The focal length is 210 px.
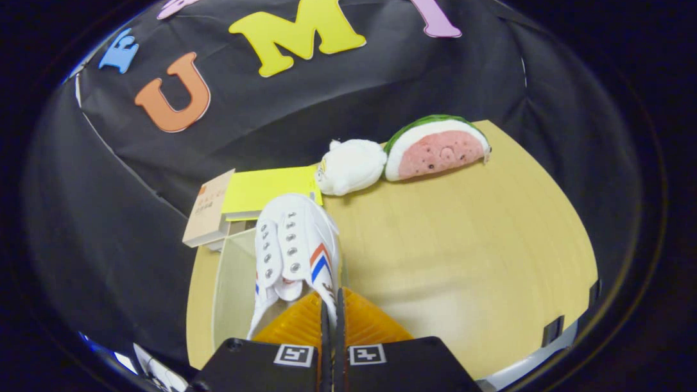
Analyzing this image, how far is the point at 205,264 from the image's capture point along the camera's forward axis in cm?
50.7

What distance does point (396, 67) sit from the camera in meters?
0.525

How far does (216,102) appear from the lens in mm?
507

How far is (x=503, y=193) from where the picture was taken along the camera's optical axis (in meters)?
0.411

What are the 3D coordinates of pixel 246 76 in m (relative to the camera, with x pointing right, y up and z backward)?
(-0.303, 0.432, -0.473)

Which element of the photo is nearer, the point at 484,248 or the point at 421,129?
the point at 484,248

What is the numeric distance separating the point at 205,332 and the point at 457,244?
0.665 m

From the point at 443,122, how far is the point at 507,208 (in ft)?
0.920

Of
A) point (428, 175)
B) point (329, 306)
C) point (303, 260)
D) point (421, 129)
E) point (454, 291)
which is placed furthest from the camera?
point (428, 175)

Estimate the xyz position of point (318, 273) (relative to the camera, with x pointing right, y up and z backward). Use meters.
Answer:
(-0.020, -0.062, -0.135)

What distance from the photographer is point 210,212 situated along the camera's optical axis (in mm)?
474

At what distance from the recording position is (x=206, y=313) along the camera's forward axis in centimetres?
36.4

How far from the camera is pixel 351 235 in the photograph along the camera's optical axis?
46.6 centimetres

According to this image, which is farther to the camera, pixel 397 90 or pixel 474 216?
pixel 397 90

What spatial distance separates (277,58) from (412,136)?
0.474m

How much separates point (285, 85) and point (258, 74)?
10.2 centimetres

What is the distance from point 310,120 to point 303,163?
0.644 ft

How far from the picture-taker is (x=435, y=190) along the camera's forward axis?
48.5 centimetres

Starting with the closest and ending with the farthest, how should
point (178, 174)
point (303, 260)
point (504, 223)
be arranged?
point (303, 260)
point (504, 223)
point (178, 174)

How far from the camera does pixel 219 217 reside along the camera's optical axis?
449mm

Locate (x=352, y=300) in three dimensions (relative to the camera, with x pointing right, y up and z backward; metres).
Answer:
(0.004, -0.078, -0.118)

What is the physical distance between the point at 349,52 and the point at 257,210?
587 mm

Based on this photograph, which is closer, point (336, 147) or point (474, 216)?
point (474, 216)
